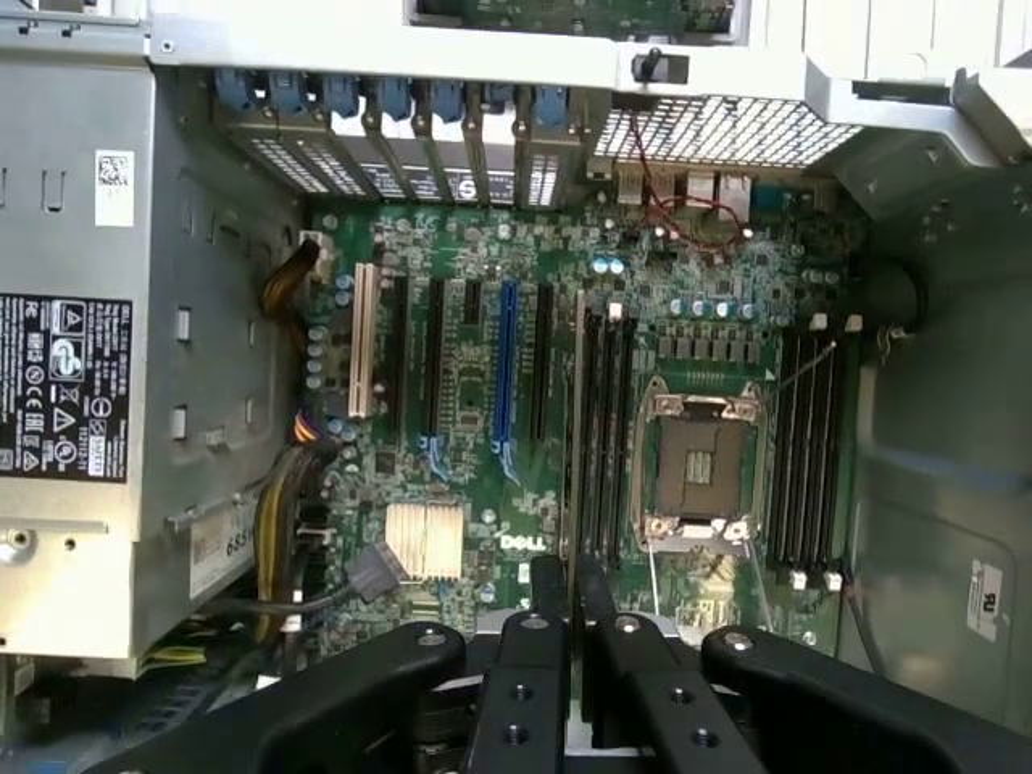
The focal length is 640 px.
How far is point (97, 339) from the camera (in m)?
0.220
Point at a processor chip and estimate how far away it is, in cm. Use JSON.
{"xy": [700, 452], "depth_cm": 36.9}
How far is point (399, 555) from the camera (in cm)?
36.7
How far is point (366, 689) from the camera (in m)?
0.086
